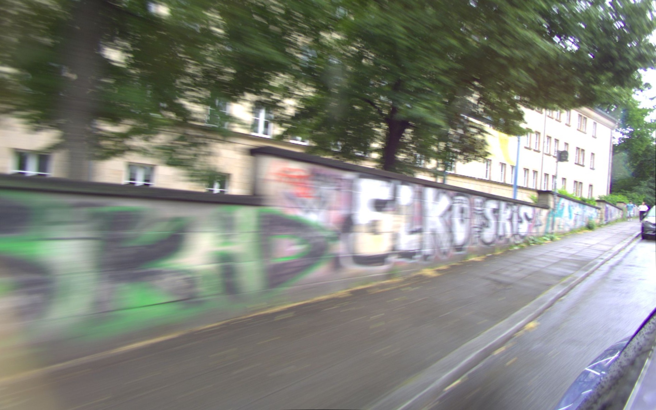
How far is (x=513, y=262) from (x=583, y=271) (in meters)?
1.30

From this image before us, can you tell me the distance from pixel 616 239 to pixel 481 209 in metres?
9.35

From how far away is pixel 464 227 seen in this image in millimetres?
7411

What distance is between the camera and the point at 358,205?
16.3 ft

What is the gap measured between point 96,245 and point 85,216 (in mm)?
241

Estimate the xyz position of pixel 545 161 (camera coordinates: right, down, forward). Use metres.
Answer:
(22.72, -3.97, 34.81)

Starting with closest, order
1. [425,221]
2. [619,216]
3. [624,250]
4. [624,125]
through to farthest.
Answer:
[425,221], [624,250], [619,216], [624,125]

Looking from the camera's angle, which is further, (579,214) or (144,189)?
(579,214)

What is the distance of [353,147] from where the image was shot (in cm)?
948

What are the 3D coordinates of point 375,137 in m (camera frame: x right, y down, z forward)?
(1.61, -1.91, 10.56)

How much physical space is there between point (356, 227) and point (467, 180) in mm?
25694

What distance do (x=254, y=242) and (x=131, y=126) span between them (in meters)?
7.12

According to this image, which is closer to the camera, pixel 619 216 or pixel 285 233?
pixel 285 233

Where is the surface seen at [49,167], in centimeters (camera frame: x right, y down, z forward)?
(-1082, -129, 1338)

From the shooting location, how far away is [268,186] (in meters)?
3.83

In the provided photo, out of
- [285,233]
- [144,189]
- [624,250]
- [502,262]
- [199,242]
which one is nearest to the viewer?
[144,189]

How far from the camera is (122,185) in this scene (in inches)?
123

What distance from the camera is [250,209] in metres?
3.68

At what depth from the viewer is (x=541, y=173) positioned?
1365 inches

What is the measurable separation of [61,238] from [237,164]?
15.1 m

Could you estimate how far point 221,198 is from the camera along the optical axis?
3.40 m

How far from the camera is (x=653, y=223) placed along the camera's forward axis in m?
15.5
